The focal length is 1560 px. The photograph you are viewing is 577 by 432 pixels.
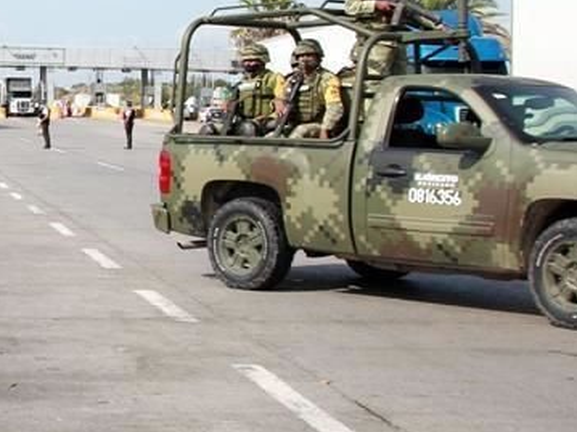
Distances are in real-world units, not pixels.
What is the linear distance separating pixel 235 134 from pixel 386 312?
254cm

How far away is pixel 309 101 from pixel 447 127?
206cm

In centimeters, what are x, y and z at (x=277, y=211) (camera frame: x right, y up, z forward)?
(-9, 4, 1272)

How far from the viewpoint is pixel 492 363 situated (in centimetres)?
967

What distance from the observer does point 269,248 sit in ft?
41.5

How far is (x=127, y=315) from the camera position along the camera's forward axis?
37.3 feet

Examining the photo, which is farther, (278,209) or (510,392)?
(278,209)

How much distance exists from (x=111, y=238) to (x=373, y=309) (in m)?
6.56

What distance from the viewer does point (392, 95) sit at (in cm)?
1194

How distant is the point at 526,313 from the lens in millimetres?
11988

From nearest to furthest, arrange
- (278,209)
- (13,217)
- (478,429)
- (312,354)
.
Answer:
(478,429), (312,354), (278,209), (13,217)

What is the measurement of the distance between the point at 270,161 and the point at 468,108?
1.79 metres

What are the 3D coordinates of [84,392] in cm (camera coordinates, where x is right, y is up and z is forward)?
(-109, -95, 831)

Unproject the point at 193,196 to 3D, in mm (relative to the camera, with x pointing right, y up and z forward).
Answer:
(-807, 164, 13328)

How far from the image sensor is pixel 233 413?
310 inches

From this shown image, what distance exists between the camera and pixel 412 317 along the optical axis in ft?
38.3

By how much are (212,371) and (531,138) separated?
3.36m

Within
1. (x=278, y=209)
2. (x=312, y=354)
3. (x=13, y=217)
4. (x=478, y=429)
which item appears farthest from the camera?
(x=13, y=217)

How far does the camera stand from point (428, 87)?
11847mm

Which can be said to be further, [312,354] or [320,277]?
[320,277]

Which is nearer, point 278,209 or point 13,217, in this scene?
point 278,209

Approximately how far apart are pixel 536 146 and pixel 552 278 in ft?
3.01

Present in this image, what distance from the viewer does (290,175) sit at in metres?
12.4
